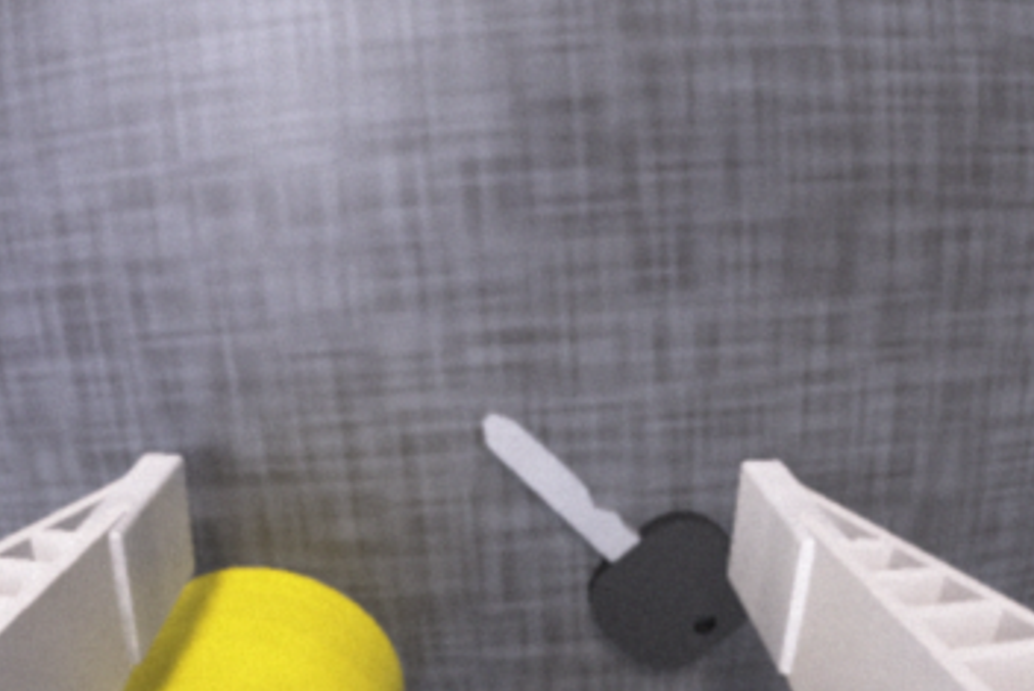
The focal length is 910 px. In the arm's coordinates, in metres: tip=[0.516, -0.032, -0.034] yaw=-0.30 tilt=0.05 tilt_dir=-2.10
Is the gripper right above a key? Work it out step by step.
Key: at (635, 566)
Where the gripper would land: (463, 486)
Offset right in the image ≈ 0.028 m
Offset up in the image ≈ -0.011 m
Image right, in the arm's axes = (cos(yaw), sin(yaw)) = (cos(-0.30), sin(-0.30)) = (0.955, -0.296)
Image up, in the arm's axes = (-sin(yaw), cos(yaw)) = (0.296, 0.955)
Move = offset right × image right + offset up × image up = 0.028 × (0.955, -0.296) + (-0.011) × (0.296, 0.955) = (0.023, -0.019) m
Goal = tip + move = (0.516, -0.032) + (0.023, -0.019) = (0.539, -0.051) m
Length of the move = √(0.023² + (-0.019)²) = 0.030 m
Lined up (within 0.02 m)? 0.030 ≥ 0.02, so no
